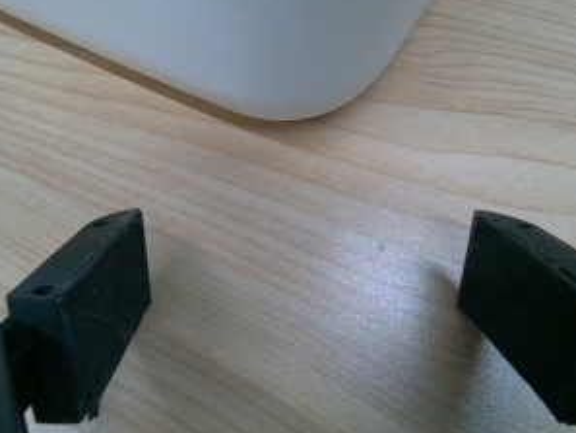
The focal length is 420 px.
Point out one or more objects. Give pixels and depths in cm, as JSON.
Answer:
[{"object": "bin", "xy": [249, 47], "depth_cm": 9.7}]

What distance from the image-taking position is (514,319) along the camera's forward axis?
7.4 cm

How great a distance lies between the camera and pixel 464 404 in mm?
93

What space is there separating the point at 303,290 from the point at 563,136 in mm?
94

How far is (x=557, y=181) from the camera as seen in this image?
0.402 ft

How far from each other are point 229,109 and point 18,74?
0.245 ft

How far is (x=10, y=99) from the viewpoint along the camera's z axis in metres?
0.127

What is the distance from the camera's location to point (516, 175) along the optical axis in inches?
4.82

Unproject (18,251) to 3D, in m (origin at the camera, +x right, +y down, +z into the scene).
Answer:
(-0.069, 0.009, 0.104)

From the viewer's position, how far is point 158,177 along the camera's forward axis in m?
0.116

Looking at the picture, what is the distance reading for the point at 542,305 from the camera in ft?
0.219

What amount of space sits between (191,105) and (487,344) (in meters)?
0.104

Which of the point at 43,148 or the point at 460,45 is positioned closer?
the point at 43,148

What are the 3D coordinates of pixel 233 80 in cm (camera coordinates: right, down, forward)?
(-1.4, -3.4, 10.5)

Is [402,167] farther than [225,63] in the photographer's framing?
Yes

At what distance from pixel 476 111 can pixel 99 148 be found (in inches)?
4.51

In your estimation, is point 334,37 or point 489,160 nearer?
point 334,37

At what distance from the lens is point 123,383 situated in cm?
9.0
